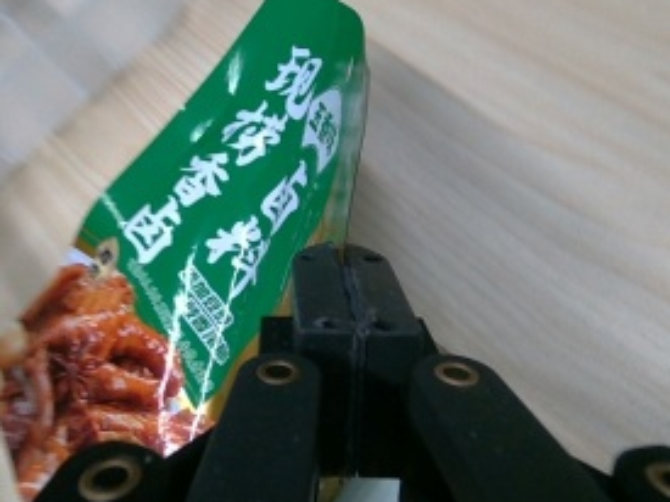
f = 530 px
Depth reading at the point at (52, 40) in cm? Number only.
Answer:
23.6
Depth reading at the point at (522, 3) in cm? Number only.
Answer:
24.8
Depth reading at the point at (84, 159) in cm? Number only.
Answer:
27.0
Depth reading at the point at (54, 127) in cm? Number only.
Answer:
27.3
